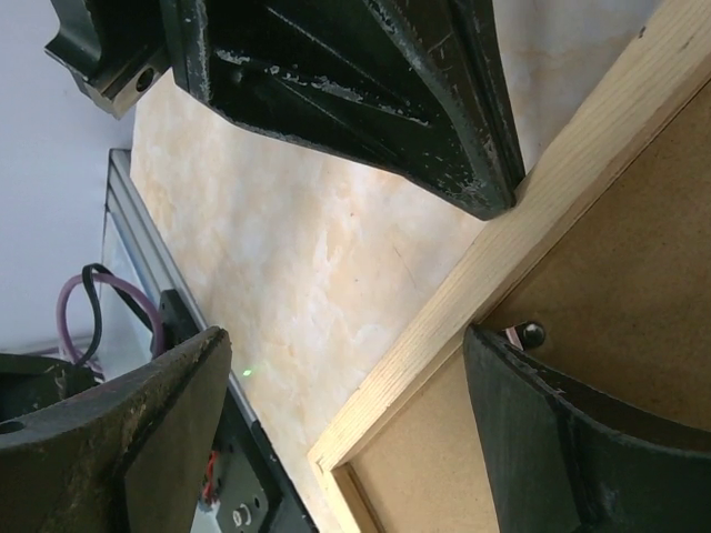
Query: Please compute the straight-line distance between point (509,461) and point (161,100). In centimetres, please. No need to be exact.
Result: Straight line: 38 cm.
Query: So how far away from us is point (237,172) in this picture? In centimetres, please. No need to be exact.
Result: 29 cm.
Query: i need the depth for point (356,432)
In centimetres, please. No need to be exact.
Result: I'd say 19 cm.
Query: Point (566,47) — depth? In centimetres, please. No need to be exact.
Result: It's 13 cm away.
Query: Camera-to-point (509,461) range? In centimetres, please. No need to be exact.
Result: Somewhere near 11 cm.
Query: camera to point (90,494) distance pls
In centimetres, please. No need to be exact.
Result: 7 cm or so.
